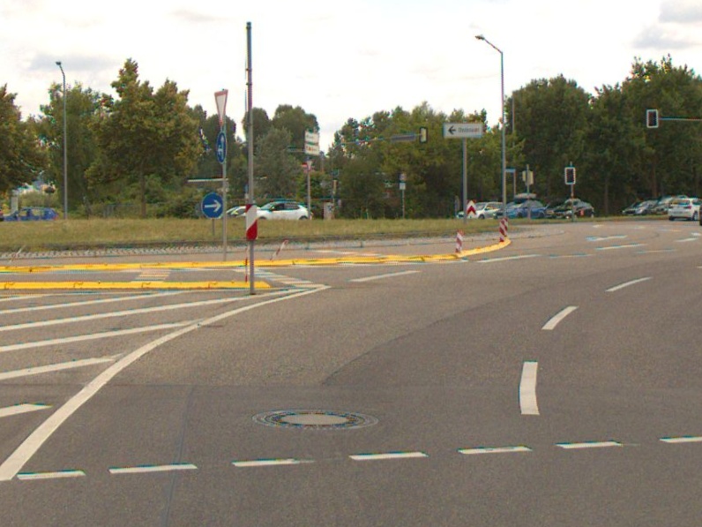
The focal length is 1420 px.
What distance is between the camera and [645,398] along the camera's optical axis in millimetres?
10836

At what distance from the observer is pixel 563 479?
7.76m

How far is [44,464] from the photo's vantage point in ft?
25.9

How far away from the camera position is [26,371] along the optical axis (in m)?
11.9

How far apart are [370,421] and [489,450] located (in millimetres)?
1232

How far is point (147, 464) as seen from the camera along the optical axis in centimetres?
796

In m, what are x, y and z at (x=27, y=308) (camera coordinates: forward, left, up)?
(17.75, 4.03, -0.53)

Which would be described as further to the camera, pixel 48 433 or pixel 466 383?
pixel 466 383

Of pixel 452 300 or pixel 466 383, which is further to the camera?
pixel 452 300

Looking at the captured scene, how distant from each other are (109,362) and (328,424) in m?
3.59

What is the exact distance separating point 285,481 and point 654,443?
2.62m

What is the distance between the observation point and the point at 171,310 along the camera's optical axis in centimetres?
1762

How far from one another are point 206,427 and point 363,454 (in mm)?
1185

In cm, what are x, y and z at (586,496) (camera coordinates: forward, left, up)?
(733, -120, -113)

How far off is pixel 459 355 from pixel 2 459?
599cm

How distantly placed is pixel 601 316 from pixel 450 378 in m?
6.05

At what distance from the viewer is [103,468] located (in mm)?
7845

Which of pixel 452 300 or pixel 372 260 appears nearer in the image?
pixel 452 300

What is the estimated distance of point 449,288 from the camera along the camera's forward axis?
21727 millimetres

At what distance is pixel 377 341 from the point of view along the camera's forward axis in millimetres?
14502

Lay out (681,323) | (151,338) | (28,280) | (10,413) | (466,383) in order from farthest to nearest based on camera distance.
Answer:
(28,280), (681,323), (151,338), (466,383), (10,413)

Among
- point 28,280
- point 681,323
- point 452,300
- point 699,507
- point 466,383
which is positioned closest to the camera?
point 699,507

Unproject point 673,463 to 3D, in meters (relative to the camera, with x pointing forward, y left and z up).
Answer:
(8.24, -1.85, -1.09)
